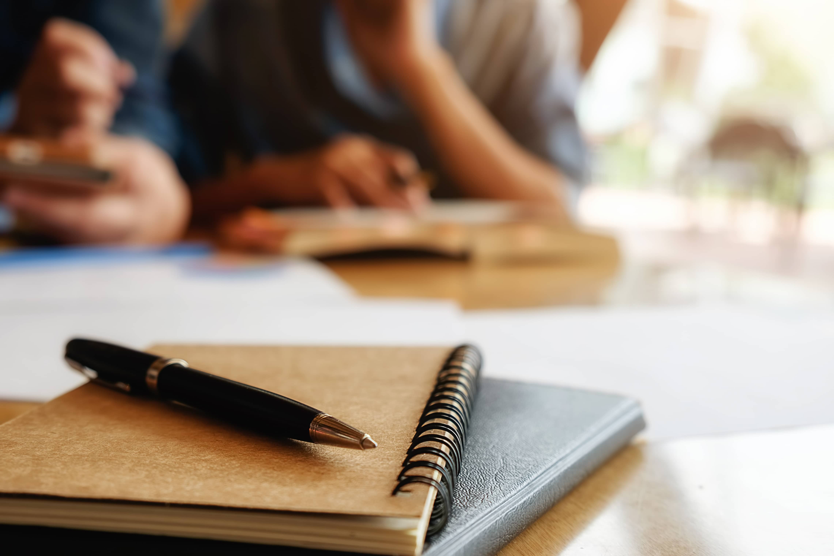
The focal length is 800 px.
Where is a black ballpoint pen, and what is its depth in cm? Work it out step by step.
Position in the image: (209, 393)
Edge pixels: (67, 348), (374, 446)
Span in pixels = √((374 - 67)² + (446 - 348)²) = 322 px
Actual span ≈ 12.3 cm
Distance = focal length × actual span / span in pixels = 800 × 12.3 / 322 = 30.6 cm
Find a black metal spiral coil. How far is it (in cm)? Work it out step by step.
Position in the image: (444, 431)
Edge pixels: (427, 534), (465, 344)
Span in pixels = √((465 - 427)² + (534 - 344)²) = 194 px
Actual span ≈ 7.1 cm
Distance = focal length × actual span / span in pixels = 800 × 7.1 / 194 = 29.3 cm
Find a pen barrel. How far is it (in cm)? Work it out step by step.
Position in the image: (237, 403)
Edge pixels: (158, 378), (308, 426)
Span in pixels = √((308 - 158)² + (426 - 378)²) = 157 px
Actual span ≈ 5.8 cm
Distance = focal length × actual span / span in pixels = 800 × 5.8 / 157 = 29.6 cm
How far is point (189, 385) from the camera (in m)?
0.31
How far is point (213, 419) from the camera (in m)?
0.31
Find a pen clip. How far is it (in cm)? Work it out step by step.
Position in the image: (96, 376)
Edge pixels: (63, 357), (129, 392)
Span in pixels = √((129 - 63)² + (392 - 357)²) = 75 px
Actual span ≈ 3.4 cm
Distance = focal length × actual span / span in pixels = 800 × 3.4 / 75 = 36.3 cm
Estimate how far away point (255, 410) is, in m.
0.29
